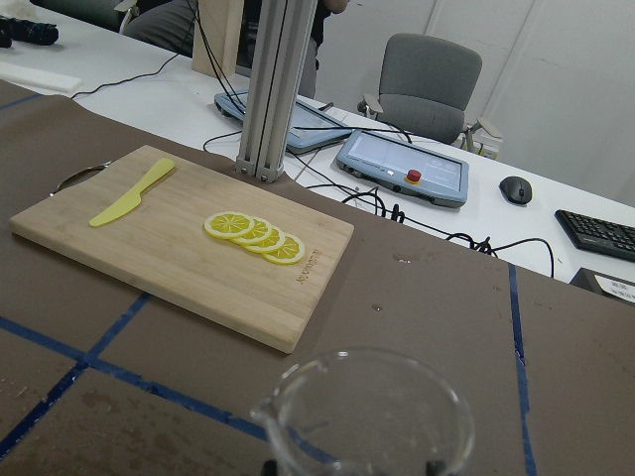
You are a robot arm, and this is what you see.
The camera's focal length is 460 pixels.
Question: Would you say point (457, 294) or point (585, 250) is farther from the camera?
Answer: When point (457, 294) and point (585, 250) are compared by camera distance, the farther is point (585, 250).

Question: Compute the depth of point (456, 178) in camera coordinates.
Answer: The camera sees point (456, 178) at a depth of 106.6 centimeters.

Question: Estimate the distance between the camera and point (337, 125).
Answer: The distance between the camera and point (337, 125) comes out to 114.7 centimeters.

Question: How far away from the viewer does point (560, 350) sit?
Answer: The depth of point (560, 350) is 54.7 centimeters.

Question: Farther one, point (151, 279) or point (468, 216)?
Answer: Comparing point (151, 279) with point (468, 216), the object at greater depth is point (468, 216).

